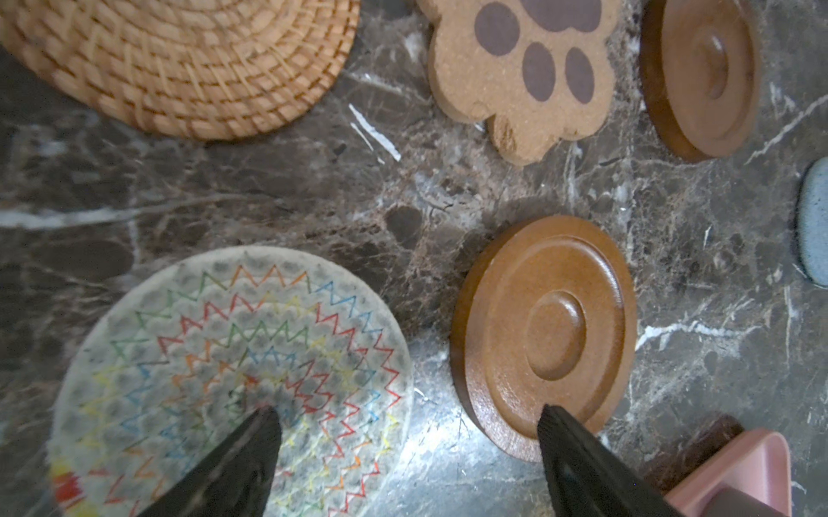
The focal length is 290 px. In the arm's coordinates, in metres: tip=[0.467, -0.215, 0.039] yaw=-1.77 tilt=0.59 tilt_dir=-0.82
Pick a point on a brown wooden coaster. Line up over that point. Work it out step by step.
Brown wooden coaster: pixel (544, 322)
Spot straight below the gripper: (391, 401)
Offset right in the image ~ 0.078 m
Offset up in the image ~ 0.022 m
Image right, in the arm's axes = (cos(yaw), sin(yaw)) = (cos(-1.77), sin(-1.77)) = (-0.198, -0.980)
Image up, in the arm's axes = (-sin(yaw), cos(yaw)) = (0.980, -0.198)
Move = offset right * image right + offset up * image up = 0.078 * (-0.198, -0.980) + 0.022 * (0.980, -0.198) = (0.006, -0.081) m
New position = tip + move = (0.467, -0.215) + (0.006, -0.081) = (0.473, -0.296) m
Length of the move = sqrt(0.006**2 + (-0.081)**2) = 0.081 m
Lined up already (within 0.02 m)? 0.081 >= 0.02, so no
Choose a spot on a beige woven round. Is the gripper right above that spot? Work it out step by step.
Beige woven round: pixel (199, 69)
Spot straight below the gripper: (391, 401)
Offset right in the image ~ -0.061 m
Offset up in the image ~ 0.105 m
Image right, in the arm's axes = (cos(yaw), sin(yaw)) = (cos(-1.77), sin(-1.77)) = (-0.198, -0.980)
Image up, in the arm's axes = (-sin(yaw), cos(yaw)) = (0.980, -0.198)
Move = offset right * image right + offset up * image up = -0.061 * (-0.198, -0.980) + 0.105 * (0.980, -0.198) = (0.115, 0.039) m
New position = tip + move = (0.467, -0.215) + (0.115, 0.039) = (0.582, -0.176) m
Length of the move = sqrt(0.115**2 + 0.039**2) = 0.121 m
Lined up (within 0.02 m)? 0.121 >= 0.02, so no
